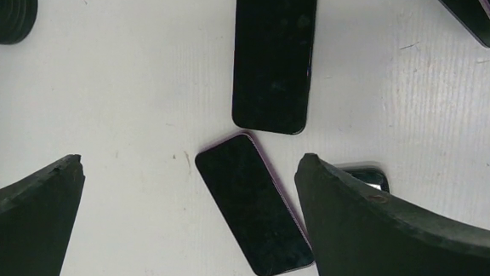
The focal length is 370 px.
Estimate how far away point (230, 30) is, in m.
0.350
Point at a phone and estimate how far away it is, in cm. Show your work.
Position in the image: (233, 170)
Edge pixels: (219, 144), (288, 270)
Apparent span = √((288 − 219)² + (270 − 144)²) = 144 px
Physical span ≈ 14.4 cm
Distance from the camera = focal length × physical span / apparent span = 370 × 14.4 / 144 = 37.0 cm
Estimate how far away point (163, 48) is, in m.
0.386
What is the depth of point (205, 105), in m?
0.378
